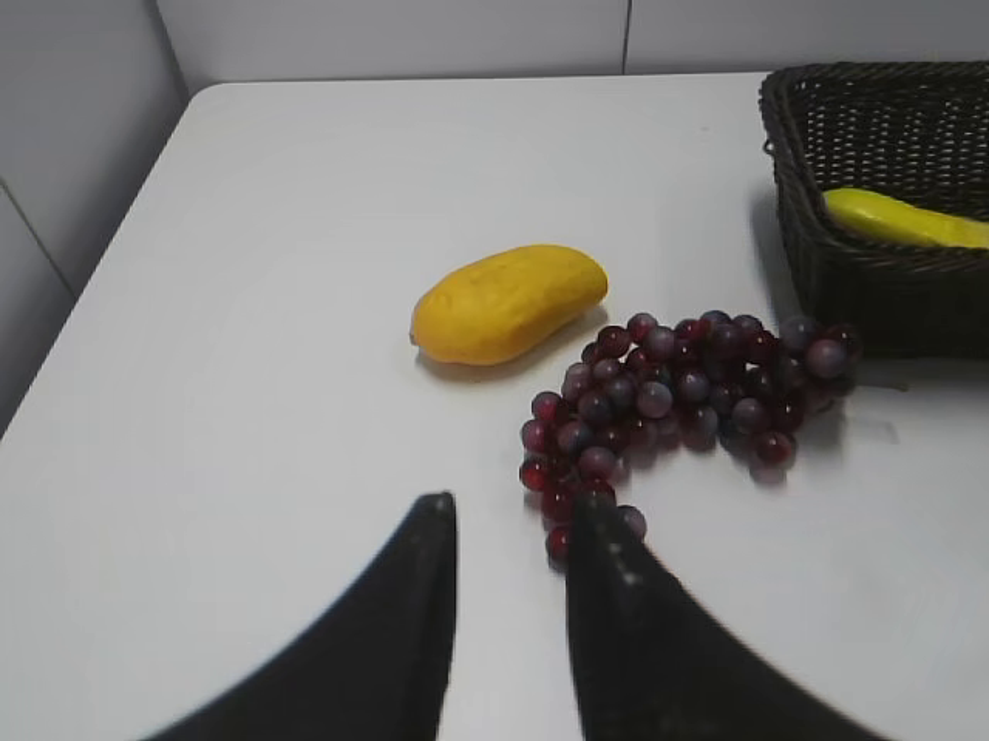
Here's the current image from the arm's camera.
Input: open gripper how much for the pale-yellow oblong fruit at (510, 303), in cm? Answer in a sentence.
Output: The span of the pale-yellow oblong fruit at (510, 303) from edge to edge is 6.0 centimetres.
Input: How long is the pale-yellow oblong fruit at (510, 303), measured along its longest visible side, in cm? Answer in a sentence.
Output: Taking its longest dimension, the pale-yellow oblong fruit at (510, 303) measures about 11.3 centimetres.
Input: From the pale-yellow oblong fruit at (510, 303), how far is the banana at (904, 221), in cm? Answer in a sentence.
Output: Between the pale-yellow oblong fruit at (510, 303) and the banana at (904, 221), the distance is 24.9 centimetres.
